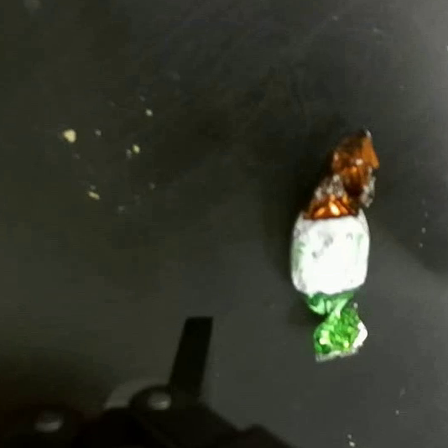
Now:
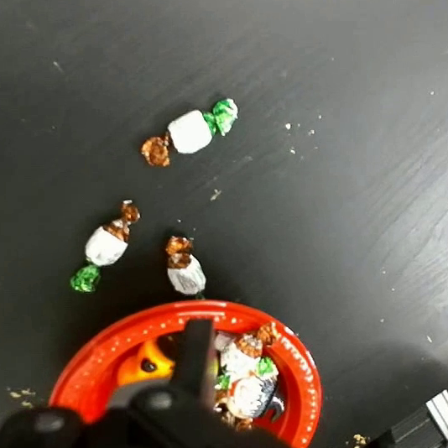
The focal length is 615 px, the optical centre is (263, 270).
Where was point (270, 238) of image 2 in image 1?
[78, 375]
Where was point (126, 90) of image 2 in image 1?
out of view
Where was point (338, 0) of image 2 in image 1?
out of view
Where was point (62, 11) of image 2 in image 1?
out of view
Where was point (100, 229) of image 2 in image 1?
out of view
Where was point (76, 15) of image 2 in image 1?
out of view
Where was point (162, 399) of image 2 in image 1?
on the gripper
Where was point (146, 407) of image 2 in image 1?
on the gripper
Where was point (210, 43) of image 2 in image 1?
out of view
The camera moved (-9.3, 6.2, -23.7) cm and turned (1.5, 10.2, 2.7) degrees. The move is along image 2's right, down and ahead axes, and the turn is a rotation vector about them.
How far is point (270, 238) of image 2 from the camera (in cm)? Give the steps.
Same point in image 1: (78, 375)
Lens distortion: small
Without the rotation = (78, 375) rotated by (-1.5, -10.2, -2.7) degrees = (-45, 412)
Parallax in x = -45 - 270 = -315 px
Pixels from centre = -45 - 263 = -308 px
Depth = (focal length · move right - pixels from centre · move ahead) / parallax = (615 · (-9.3) - (-308) · (-23.7)) / (-315) = (-5719.5 - 7299.6) / (-315) = -13019.1 / (-315) = 41.3 cm
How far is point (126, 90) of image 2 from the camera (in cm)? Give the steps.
Same point in image 1: out of view, so can't triangulate
Depth by eye ≈ 35.1 cm
